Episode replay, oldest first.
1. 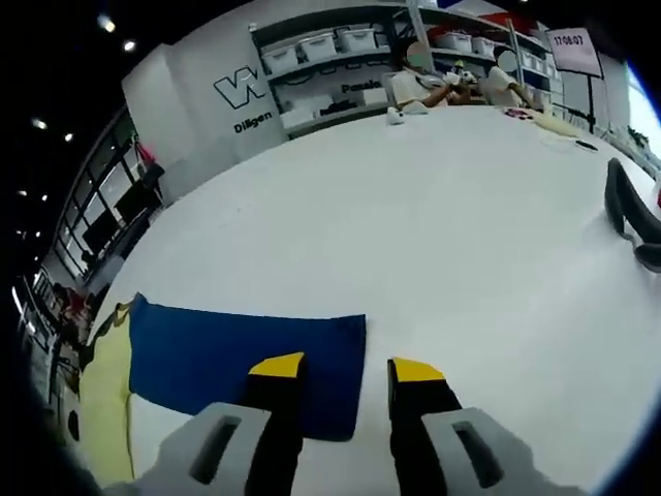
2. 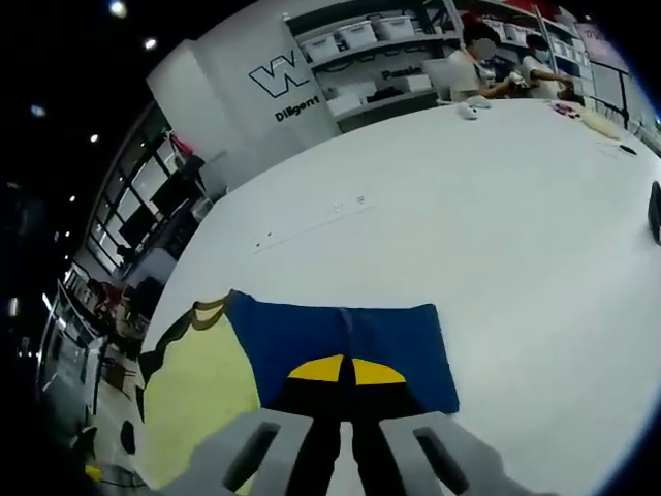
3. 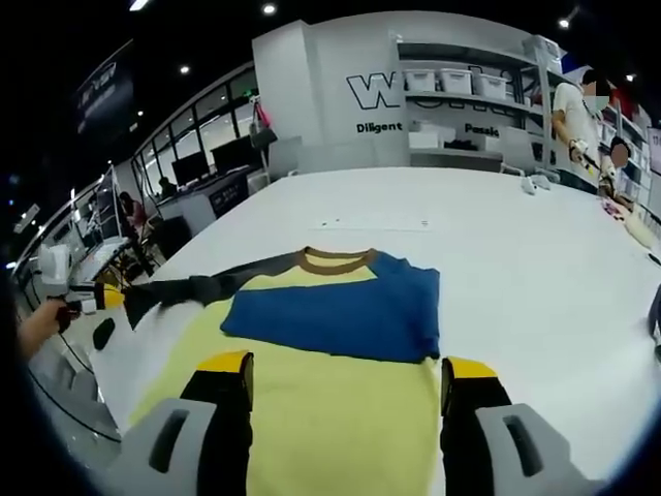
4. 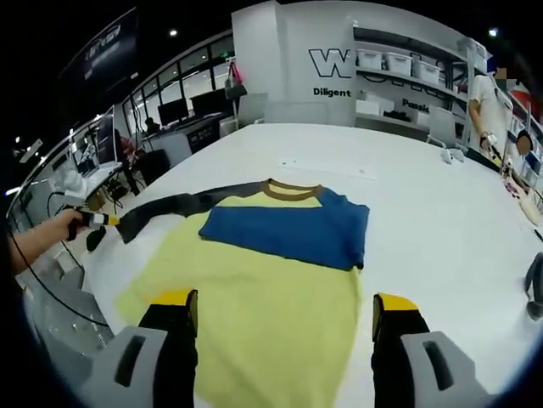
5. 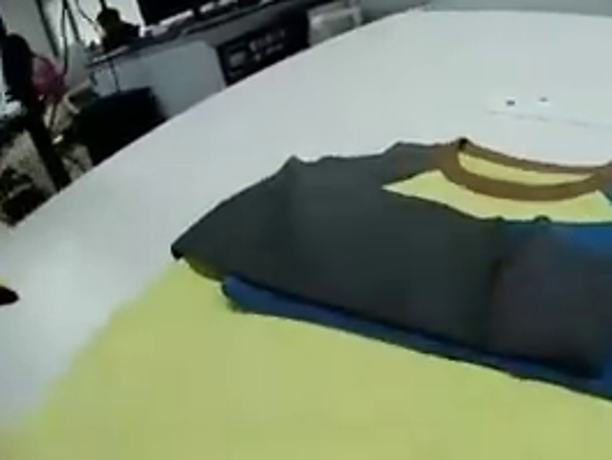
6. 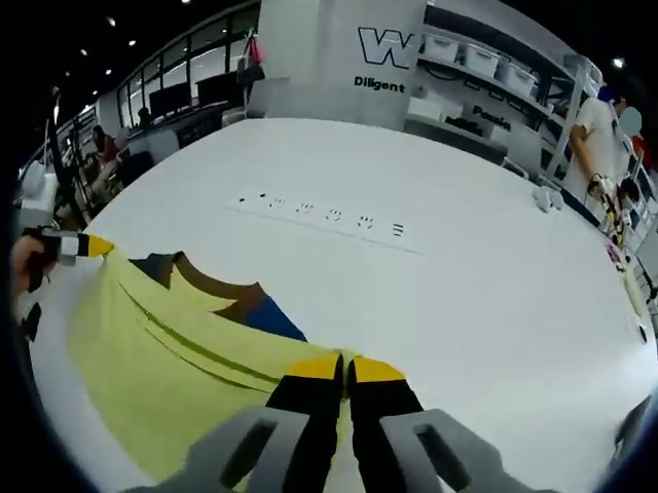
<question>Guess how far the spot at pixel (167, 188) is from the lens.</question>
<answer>The spot at pixel (167, 188) sits 33.4 cm from the camera.</answer>
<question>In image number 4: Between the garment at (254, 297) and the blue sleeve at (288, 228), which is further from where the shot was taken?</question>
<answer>Between the garment at (254, 297) and the blue sleeve at (288, 228), the one that lies farther from the camera is the blue sleeve.</answer>
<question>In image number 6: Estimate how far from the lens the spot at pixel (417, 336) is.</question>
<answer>The spot at pixel (417, 336) lies at roughly 17.3 cm from the camera.</answer>
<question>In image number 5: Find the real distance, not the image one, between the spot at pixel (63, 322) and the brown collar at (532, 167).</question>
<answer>From the spot at pixel (63, 322) to the brown collar at (532, 167) it is 35.9 cm.</answer>
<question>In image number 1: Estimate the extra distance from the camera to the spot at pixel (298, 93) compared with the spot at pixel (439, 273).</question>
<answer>From the viewpoint, the spot at pixel (298, 93) is farther than the spot at pixel (439, 273) by approximately 168.3 cm.</answer>
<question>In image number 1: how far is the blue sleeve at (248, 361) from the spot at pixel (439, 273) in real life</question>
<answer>The spot at pixel (439, 273) and the blue sleeve at (248, 361) sit about 17.5 cm from each other.</answer>
